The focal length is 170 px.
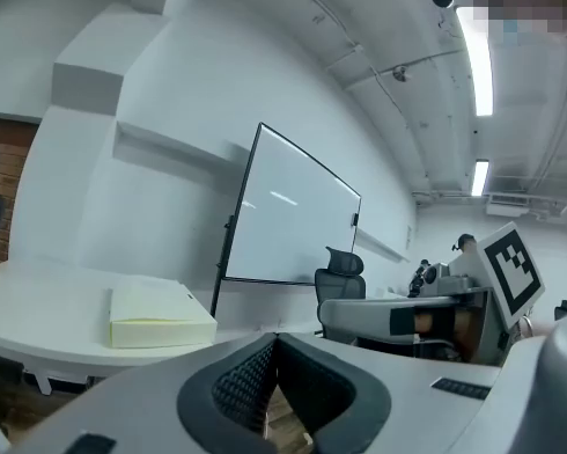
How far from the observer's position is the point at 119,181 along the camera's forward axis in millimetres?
714

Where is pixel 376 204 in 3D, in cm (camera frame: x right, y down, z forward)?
(129.7, -33.4, 231.2)

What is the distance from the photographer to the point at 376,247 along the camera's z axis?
255.0 cm

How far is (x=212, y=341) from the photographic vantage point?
1.173ft

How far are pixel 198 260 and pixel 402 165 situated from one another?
3.695 meters

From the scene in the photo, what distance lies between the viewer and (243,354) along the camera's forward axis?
6.9 centimetres

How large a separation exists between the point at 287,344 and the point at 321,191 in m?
1.248

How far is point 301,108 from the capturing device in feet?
4.467

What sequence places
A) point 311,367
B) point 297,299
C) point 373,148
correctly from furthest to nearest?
1. point 373,148
2. point 297,299
3. point 311,367

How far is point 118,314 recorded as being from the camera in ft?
0.779

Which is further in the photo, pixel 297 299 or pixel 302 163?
pixel 297 299

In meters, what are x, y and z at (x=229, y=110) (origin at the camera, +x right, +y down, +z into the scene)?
(-0.318, -0.724, 0.961)

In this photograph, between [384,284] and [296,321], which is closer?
[296,321]

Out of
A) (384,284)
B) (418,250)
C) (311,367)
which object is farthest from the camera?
(418,250)

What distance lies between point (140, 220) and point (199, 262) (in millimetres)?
426

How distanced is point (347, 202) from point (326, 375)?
5.102 ft

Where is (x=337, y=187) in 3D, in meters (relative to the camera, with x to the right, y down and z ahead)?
(0.432, -0.326, 1.384)

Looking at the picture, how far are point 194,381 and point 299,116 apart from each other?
162.7 centimetres

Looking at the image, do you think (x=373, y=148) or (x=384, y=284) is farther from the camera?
(x=384, y=284)

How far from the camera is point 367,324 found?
115 millimetres

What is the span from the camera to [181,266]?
0.930 meters

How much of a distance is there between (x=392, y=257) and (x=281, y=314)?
2.781 meters

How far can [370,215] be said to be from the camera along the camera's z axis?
218.9cm
